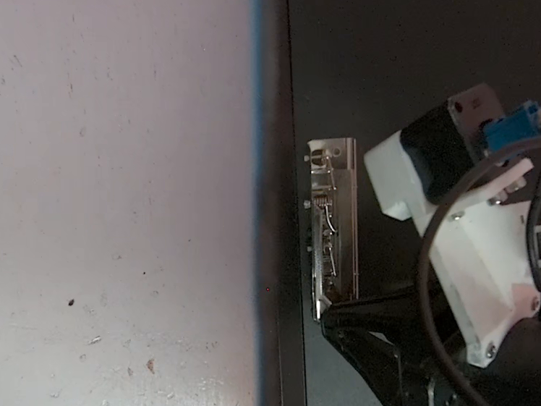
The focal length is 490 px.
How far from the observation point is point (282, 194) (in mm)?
283

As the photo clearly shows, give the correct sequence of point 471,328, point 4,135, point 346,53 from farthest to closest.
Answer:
point 346,53, point 4,135, point 471,328

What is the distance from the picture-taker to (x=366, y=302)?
25.7 cm

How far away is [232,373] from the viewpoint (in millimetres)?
283

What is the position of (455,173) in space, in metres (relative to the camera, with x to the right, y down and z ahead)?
(0.069, -0.009, 0.188)

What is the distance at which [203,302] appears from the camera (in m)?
0.28

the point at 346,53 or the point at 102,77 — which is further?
the point at 346,53

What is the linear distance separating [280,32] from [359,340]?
0.16m

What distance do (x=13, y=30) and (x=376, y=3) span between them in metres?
0.19

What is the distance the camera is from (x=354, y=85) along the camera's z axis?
288 mm

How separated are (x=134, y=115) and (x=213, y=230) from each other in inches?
2.83

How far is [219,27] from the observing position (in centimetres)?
27.4

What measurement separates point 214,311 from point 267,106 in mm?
114

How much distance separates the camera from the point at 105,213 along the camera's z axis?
10.49 inches

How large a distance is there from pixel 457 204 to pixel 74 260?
7.77 inches

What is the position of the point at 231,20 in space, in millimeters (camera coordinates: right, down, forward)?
(-22, -89, 275)

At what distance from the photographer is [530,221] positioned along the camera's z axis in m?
0.21

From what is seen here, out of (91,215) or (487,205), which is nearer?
(487,205)

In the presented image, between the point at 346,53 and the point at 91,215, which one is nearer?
the point at 91,215

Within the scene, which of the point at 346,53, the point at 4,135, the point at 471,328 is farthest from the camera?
the point at 346,53

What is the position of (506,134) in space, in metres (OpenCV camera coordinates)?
(0.091, -0.023, 0.198)

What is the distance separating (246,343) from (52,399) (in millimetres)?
117

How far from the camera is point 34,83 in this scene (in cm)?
25.8
